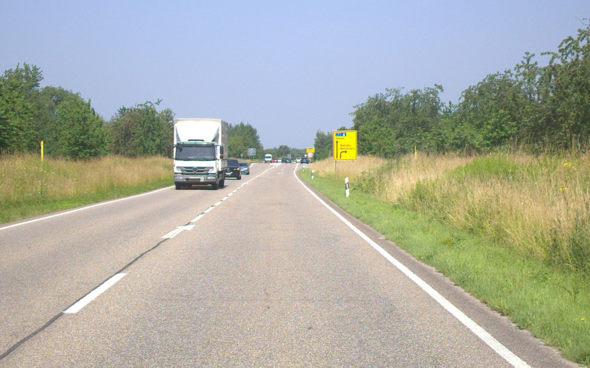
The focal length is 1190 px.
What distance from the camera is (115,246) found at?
2053cm

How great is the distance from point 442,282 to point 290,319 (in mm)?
4002

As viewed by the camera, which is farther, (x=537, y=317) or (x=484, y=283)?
(x=484, y=283)

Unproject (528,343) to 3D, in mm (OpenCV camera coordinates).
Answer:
(1996, 1362, 10242)

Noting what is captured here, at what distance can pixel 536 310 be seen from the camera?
38.2ft

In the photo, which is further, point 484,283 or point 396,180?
point 396,180

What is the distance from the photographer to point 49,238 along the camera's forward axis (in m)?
22.4

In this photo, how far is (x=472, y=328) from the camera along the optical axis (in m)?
11.0

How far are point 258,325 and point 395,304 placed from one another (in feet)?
7.40

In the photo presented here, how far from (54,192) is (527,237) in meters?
23.0

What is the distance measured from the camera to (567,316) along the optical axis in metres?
11.1

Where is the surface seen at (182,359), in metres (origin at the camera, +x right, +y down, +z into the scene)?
(-0.87, 1.36, 9.31)

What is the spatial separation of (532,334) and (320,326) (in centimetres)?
194

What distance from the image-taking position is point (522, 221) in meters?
21.4

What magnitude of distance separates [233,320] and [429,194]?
2544 cm

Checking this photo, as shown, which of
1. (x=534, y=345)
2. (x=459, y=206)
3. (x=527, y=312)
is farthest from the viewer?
(x=459, y=206)

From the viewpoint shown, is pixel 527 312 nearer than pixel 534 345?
No

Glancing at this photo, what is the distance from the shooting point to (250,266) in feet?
56.1

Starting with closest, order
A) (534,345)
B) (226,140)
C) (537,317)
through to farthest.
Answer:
(534,345) → (537,317) → (226,140)

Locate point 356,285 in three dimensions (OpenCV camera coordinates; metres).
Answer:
(0.77, 1.26, 14.84)

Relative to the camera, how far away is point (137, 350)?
31.6 ft

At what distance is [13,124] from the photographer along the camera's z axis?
76.0 metres

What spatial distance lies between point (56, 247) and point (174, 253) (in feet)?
7.96
